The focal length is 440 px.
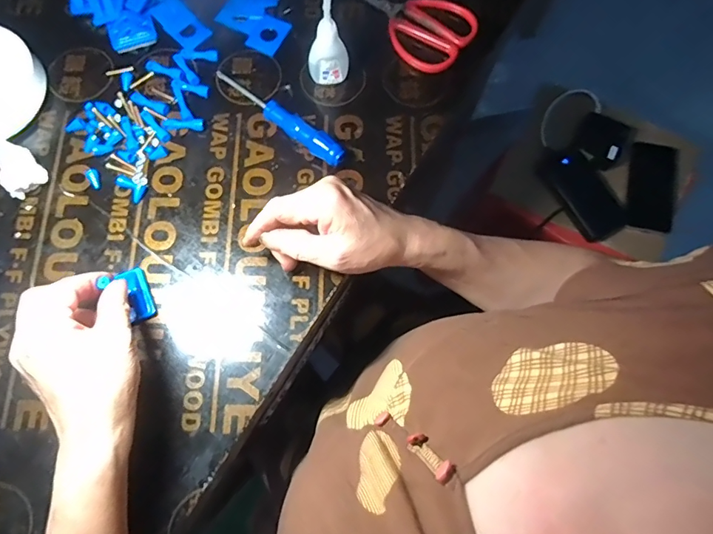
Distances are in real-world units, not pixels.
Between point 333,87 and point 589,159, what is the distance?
0.533 metres

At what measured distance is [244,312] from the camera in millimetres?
540

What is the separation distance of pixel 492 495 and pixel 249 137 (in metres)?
0.353

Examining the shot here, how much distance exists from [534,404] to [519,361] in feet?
0.116

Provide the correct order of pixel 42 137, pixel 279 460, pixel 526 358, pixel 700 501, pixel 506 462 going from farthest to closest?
pixel 279 460 → pixel 42 137 → pixel 526 358 → pixel 506 462 → pixel 700 501

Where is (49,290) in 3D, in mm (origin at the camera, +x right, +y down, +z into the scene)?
(-217, 17, 306)

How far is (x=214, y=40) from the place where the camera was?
45.2 centimetres

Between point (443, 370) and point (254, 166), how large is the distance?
0.826 feet

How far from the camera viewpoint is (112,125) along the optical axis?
41.4 cm

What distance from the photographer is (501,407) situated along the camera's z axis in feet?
0.756

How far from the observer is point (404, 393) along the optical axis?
28.7 centimetres

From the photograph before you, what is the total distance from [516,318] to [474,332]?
28mm

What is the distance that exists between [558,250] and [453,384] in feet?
0.644

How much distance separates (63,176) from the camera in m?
0.397

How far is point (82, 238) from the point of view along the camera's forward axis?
15.04 inches

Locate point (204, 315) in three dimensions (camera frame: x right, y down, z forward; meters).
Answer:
(-0.186, 0.060, 0.535)

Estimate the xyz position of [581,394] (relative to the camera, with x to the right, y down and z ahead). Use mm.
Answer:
(107, 61, 212)

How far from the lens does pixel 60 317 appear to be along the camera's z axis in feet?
0.927

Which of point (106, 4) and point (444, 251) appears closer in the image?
point (444, 251)

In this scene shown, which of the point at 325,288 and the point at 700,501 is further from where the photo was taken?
the point at 325,288

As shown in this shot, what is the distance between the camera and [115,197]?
395 mm

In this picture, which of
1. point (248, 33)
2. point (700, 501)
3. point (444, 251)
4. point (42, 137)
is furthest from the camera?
point (248, 33)
